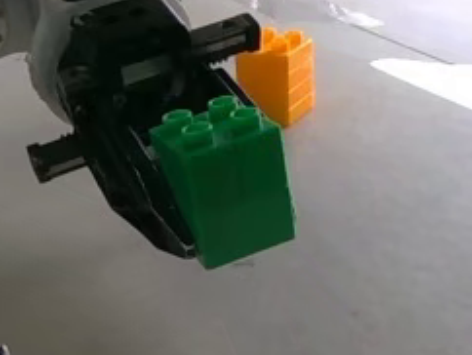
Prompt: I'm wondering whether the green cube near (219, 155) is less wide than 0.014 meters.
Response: no

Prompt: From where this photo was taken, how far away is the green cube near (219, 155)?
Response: ~0.220 meters

